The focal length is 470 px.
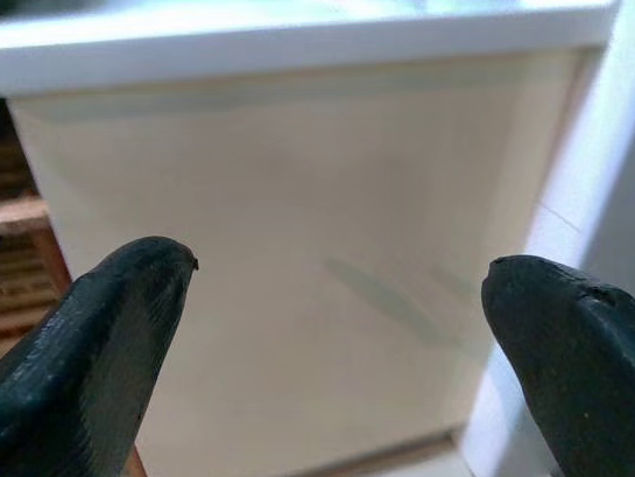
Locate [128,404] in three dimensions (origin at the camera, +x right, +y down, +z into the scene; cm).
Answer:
(-2.9, 2.6, 7.2)

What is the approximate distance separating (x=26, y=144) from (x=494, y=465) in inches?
32.49

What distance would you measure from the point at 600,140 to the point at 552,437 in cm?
47.1

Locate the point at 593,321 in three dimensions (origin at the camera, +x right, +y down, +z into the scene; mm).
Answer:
(41, 12, 71)

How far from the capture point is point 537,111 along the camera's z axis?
491mm

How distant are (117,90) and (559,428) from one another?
1.240ft

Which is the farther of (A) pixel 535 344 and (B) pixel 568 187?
(B) pixel 568 187

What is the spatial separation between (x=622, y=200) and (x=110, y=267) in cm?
55.5

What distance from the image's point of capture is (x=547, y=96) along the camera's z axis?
0.48 m

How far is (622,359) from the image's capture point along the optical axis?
0.218ft

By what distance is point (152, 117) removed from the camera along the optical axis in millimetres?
386

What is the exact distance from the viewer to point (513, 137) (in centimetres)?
49.9

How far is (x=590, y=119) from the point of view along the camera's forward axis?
466mm

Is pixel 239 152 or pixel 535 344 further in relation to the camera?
pixel 239 152

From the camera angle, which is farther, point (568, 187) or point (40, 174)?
point (568, 187)

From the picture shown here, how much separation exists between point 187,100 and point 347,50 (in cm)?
14.7

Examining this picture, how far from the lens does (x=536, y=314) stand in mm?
85

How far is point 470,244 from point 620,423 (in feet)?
1.72

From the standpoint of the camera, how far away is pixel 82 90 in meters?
0.35

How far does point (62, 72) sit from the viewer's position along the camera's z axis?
34.0 centimetres

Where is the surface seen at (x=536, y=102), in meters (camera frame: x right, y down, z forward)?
(0.225, -0.141, 0.484)

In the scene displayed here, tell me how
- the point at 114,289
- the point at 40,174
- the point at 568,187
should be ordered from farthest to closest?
the point at 568,187, the point at 40,174, the point at 114,289

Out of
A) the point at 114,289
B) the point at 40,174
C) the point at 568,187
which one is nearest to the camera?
the point at 114,289
